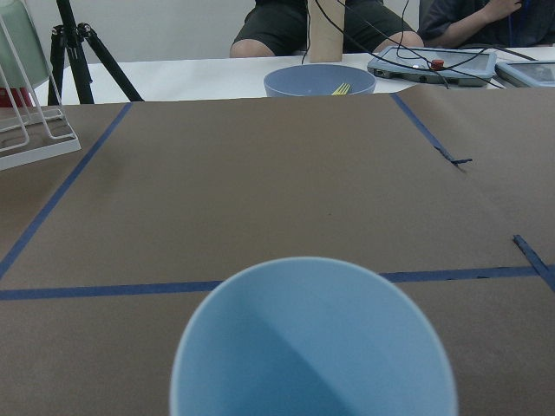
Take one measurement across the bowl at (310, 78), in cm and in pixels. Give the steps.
True size ≈ 19.8 cm
Edge pixels: (263, 81), (374, 78)
Apparent size = √((374 - 263)² + (81 - 78)²) = 111 px
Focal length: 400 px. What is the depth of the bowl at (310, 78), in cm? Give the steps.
Depth = focal length × true size / apparent size = 400 × 19.8 / 111 = 71.4 cm
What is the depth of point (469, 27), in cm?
130.6
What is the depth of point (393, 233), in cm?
33.3
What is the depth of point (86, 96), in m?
0.705
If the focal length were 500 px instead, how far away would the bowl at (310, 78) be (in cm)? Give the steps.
Depth = focal length × true size / apparent size = 500 × 19.8 / 111 = 89.2 cm
